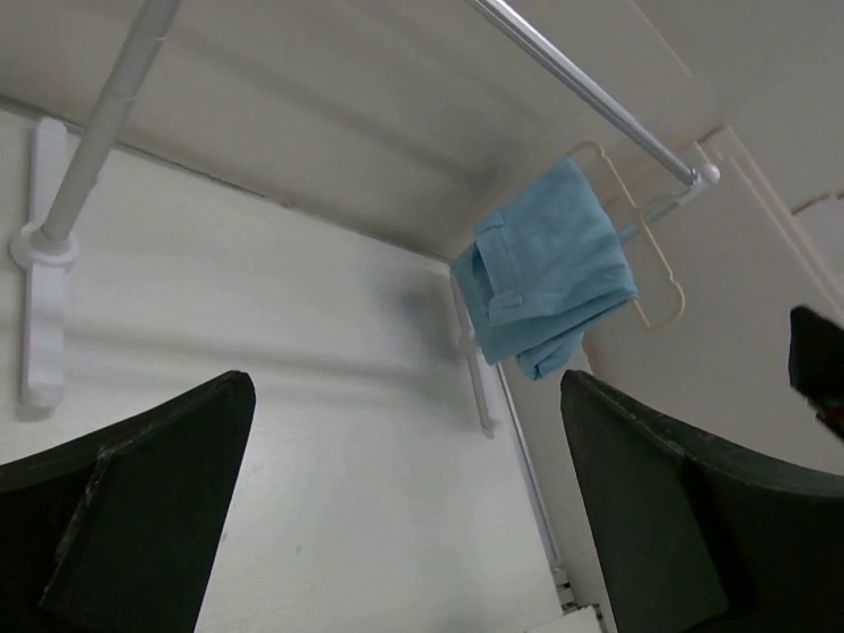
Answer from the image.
Q: How wide is the fabric near (543,273), so I know how far to open the claw? [centimeters]
A: 27.8
Q: Depth of the fabric near (543,273) from the viewer? [centimeters]
A: 78.0
